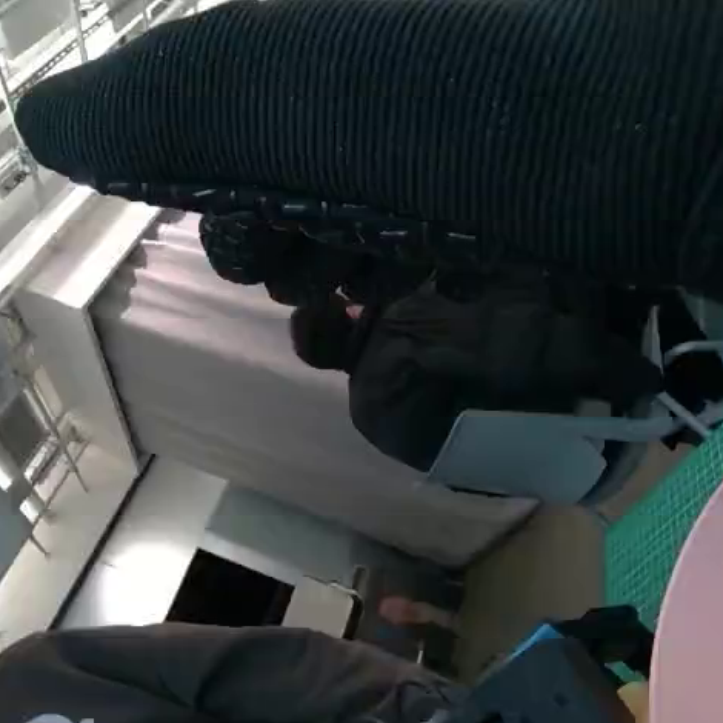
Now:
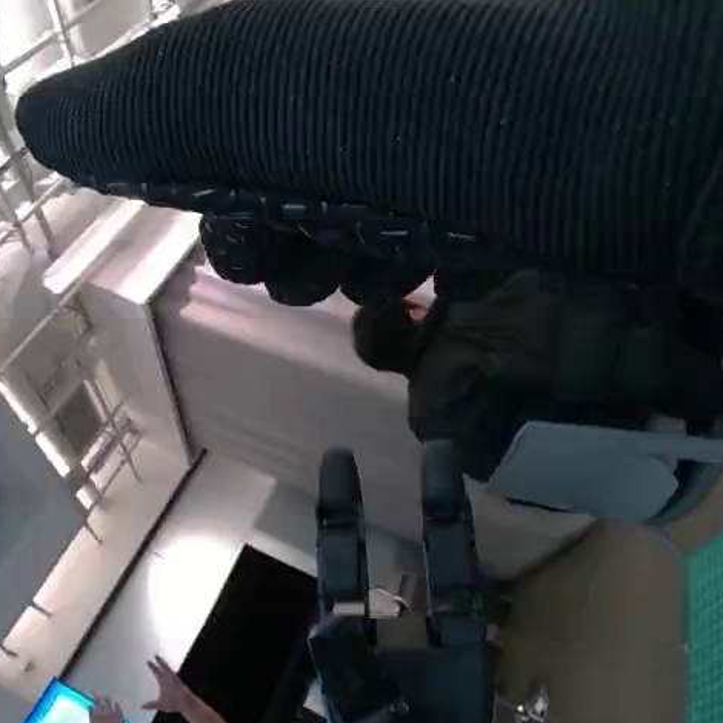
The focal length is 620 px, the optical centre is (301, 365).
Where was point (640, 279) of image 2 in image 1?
on the gripper
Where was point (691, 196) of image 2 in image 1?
on the gripper
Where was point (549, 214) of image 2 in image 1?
on the gripper
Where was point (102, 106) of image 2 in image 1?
on the gripper
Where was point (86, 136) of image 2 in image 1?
on the gripper
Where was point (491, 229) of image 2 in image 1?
on the gripper
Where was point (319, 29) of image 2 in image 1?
on the gripper
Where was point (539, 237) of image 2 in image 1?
on the gripper
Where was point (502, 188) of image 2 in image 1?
on the gripper
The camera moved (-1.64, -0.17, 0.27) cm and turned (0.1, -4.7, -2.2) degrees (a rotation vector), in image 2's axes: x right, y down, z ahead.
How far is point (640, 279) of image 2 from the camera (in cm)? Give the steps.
Match in image 1: it moves with the camera, so can't triangulate
Depth by eye ≈ 6.0 cm
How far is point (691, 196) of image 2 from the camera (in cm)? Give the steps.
Match in image 1: it moves with the camera, so can't triangulate
Depth by eye ≈ 5.3 cm
